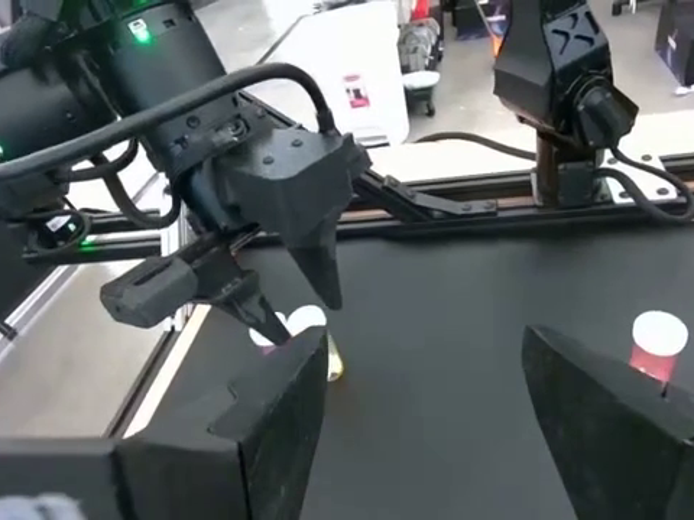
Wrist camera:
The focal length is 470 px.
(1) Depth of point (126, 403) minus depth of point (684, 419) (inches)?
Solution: 13.5 inches
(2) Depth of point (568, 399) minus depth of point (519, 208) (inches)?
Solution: -13.4 inches
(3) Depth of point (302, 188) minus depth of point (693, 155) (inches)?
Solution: -7.6 inches
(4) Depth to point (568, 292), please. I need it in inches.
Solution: 14.2 inches
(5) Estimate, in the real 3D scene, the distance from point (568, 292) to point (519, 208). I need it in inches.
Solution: 3.8 inches
